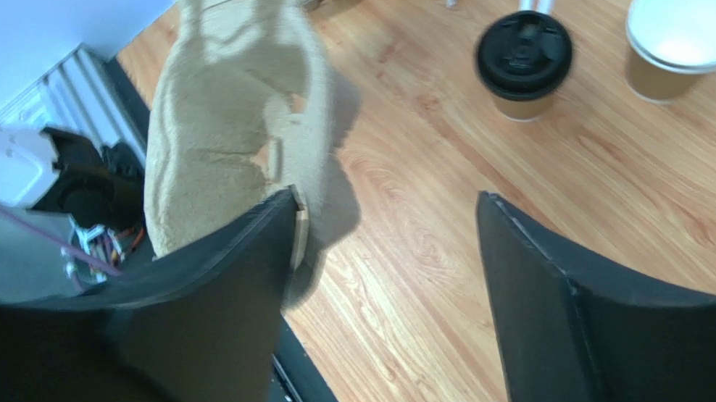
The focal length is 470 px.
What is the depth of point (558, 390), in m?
0.081
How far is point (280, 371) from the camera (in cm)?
48.1
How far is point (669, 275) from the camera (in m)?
0.417
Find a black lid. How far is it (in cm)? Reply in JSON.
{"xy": [526, 45], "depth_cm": 41.7}
